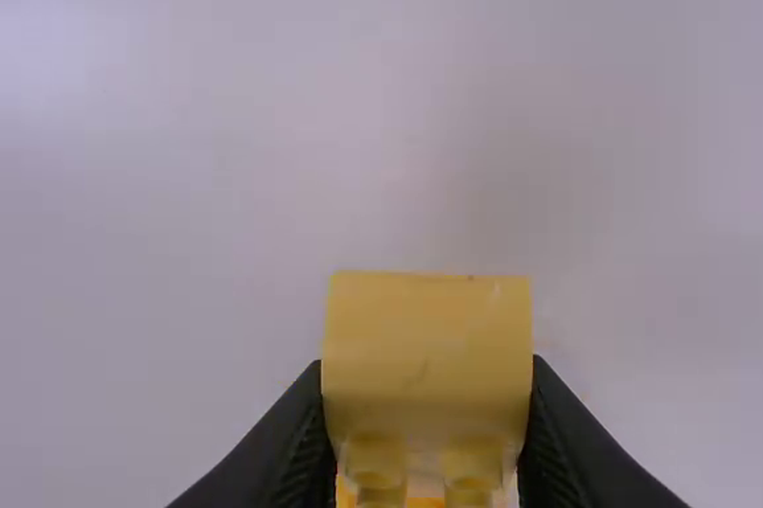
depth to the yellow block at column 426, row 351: 7.8 centimeters
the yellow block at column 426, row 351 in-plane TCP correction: 0.0 centimeters left and 1.8 centimeters up
